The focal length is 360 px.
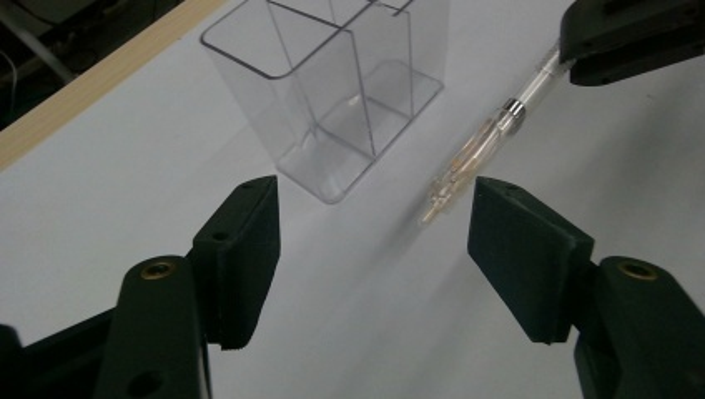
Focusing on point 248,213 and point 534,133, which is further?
point 534,133

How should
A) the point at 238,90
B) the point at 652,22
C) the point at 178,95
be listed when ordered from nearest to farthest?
the point at 652,22 < the point at 238,90 < the point at 178,95

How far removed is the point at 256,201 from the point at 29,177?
1.024 feet

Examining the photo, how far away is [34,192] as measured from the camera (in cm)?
28.1

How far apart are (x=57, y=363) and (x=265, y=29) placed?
0.177m

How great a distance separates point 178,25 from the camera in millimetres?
406

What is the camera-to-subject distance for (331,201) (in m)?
0.227

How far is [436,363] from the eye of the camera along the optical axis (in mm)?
173

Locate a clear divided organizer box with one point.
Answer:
(333, 92)

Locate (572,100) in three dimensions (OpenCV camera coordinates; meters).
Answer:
(0.147, -0.066, 0.239)

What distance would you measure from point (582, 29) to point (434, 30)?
0.307 feet

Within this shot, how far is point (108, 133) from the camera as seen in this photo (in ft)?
0.986

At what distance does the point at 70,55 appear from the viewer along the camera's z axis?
1558 mm

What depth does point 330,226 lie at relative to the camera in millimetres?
221

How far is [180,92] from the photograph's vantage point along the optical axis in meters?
0.312

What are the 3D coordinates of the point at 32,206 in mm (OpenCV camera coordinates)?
(-244, 5, 273)

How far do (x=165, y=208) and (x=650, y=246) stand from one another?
0.957 feet

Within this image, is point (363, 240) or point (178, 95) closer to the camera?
point (363, 240)
